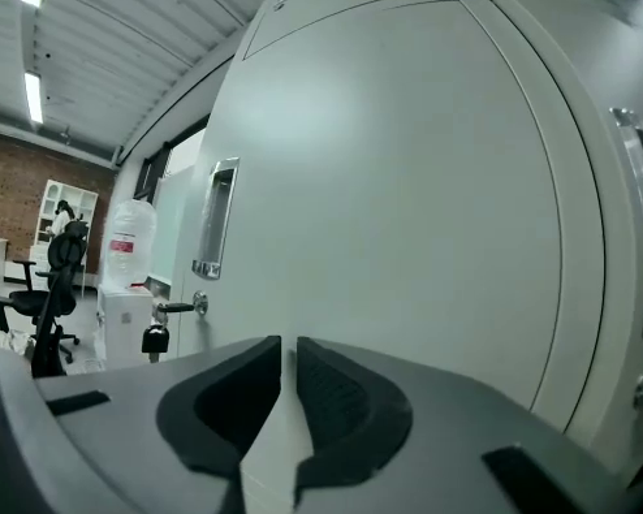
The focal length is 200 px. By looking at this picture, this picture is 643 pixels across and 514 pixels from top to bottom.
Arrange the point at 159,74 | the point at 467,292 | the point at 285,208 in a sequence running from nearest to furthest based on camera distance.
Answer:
the point at 467,292 < the point at 285,208 < the point at 159,74

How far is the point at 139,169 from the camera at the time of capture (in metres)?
2.351

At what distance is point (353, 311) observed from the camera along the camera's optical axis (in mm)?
96

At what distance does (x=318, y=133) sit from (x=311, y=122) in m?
0.012

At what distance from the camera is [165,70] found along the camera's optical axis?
1115mm

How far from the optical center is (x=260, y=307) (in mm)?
130

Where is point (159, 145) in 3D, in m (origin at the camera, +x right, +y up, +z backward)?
(-2.392, 1.670, -2.053)

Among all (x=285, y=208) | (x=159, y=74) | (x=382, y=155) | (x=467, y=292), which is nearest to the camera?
(x=467, y=292)

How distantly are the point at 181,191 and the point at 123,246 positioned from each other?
45.31 inches

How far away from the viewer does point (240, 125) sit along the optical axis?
15.1 cm

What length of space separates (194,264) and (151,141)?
345.2cm

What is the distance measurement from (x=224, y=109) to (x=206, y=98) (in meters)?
2.129

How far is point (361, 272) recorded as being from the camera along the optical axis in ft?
0.317

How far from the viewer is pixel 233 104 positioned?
0.536 ft

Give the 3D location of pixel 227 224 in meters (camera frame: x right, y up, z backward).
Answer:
(-0.075, 0.026, -0.144)

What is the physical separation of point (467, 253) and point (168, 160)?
10.555 ft

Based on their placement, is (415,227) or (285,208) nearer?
(415,227)

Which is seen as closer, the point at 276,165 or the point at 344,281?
the point at 344,281

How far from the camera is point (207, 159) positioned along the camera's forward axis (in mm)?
172

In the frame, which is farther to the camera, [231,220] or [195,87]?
[195,87]

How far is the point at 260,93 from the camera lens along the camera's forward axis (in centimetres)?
14.3

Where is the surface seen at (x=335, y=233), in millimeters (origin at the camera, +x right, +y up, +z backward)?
(8, 13, -110)

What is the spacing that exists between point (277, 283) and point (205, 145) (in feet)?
0.616
